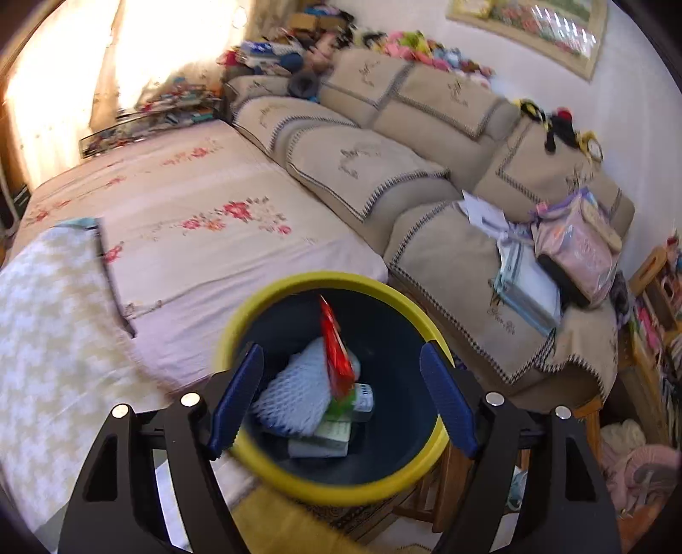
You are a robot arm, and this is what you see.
What's the camera's distance to the white foam netting? Write 'NOT_FOUND' for anything that's not in the picture.

27.1 cm.

Which is closer to the camera if you compare pixel x=423, y=440 and pixel x=258, y=220?

Pixel x=423, y=440.

Can you see the yellow-rimmed bin?

Yep.

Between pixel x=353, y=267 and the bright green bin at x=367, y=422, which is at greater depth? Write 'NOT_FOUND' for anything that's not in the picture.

NOT_FOUND

